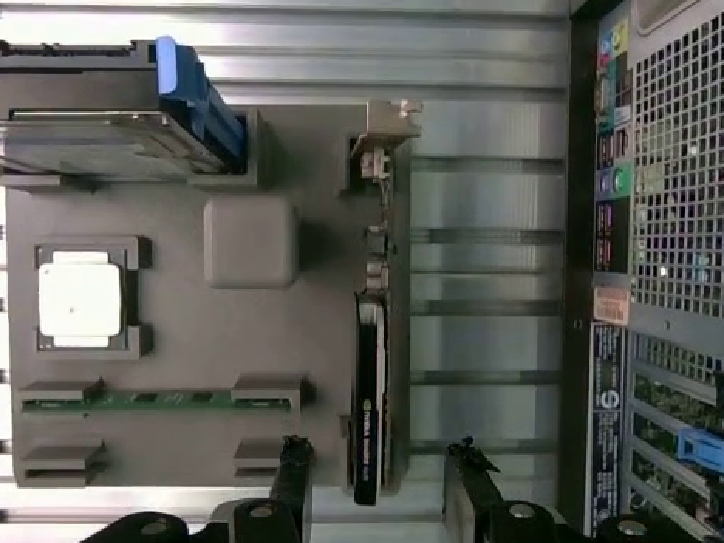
**Length of the straight line joining pixel <336, 416> and pixel <53, 514>?
[1] 2in [2] 12in [3] 7in [4] 4in**
3

**Distance of pixel <53, 514> from the lens?
[1] 13in [2] 6in [3] 9in [4] 20in**
1

**I want the one farther from the camera, pixel <336, 416> or pixel <232, 116>.
[1] pixel <336, 416> [2] pixel <232, 116>**
1

**depth check: pixel <424, 418> vs pixel <717, 398>, which is farther
[1] pixel <717, 398> [2] pixel <424, 418>**
2

**How far is pixel <257, 283> located from pixel <268, 153>?
[1] 6in [2] 8in**
1

**Check whether the distance from the camera to pixel <257, 283> is below 10in.
[1] Yes [2] No**
1

**Tell me the distance from the viewpoint to pixel <268, 153>.
[1] 6in [2] 8in [3] 13in**
3

**Distance from pixel <424, 418> to pixel <717, 398>?
[1] 6in [2] 3in**
1

